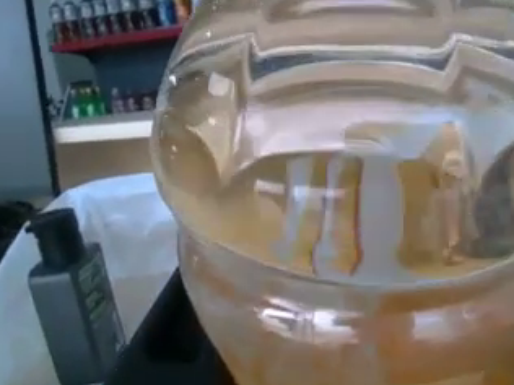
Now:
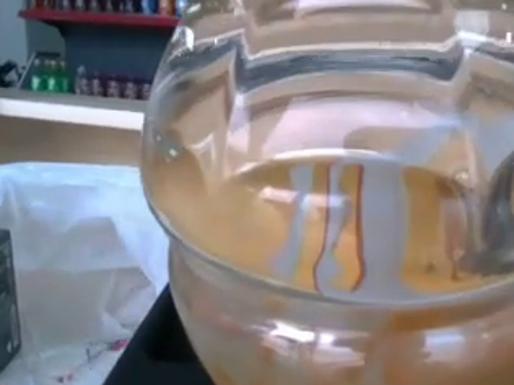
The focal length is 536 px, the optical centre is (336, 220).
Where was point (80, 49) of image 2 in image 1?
[110, 73]
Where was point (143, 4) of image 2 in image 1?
[162, 16]
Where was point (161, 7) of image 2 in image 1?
[179, 16]
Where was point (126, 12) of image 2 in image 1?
[146, 28]
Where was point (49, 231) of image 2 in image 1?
[131, 239]
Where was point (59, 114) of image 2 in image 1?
[116, 132]
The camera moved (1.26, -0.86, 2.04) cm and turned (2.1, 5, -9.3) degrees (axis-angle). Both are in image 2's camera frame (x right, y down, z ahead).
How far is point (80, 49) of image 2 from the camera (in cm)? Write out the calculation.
Match in image 1: (110, 73)
Lens distortion: small
With the camera's turn undone = (110, 73) rotated by (-2.1, -5, 9.3) degrees = (82, 49)
Parallax in x = 82 - 80 = 2 px, too small to triangulate
Estimated depth: about 201.9 cm
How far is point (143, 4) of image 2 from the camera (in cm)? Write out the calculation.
Match in image 1: (162, 16)
Lens distortion: small
With the camera's turn undone = (162, 16) rotated by (-2.1, -5, 9.3) degrees = (147, 3)
Parallax in x = 147 - 143 = 4 px, too small to triangulate
Estimated depth: about 189.0 cm
